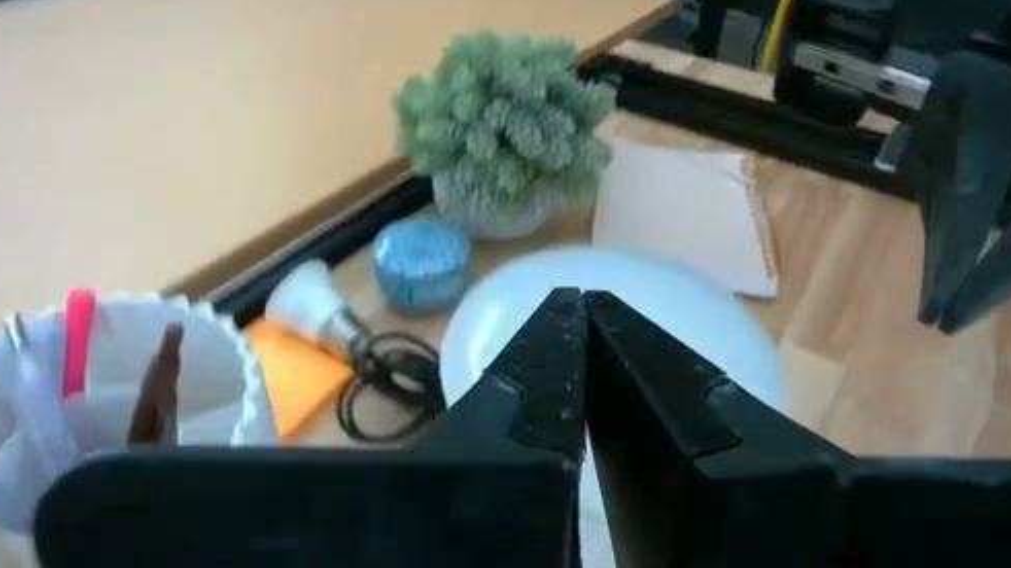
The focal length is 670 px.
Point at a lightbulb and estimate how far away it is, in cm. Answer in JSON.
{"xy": [305, 301], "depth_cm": 38.0}
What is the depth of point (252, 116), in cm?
64.9
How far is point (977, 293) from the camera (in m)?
0.172
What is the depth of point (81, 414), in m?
0.239
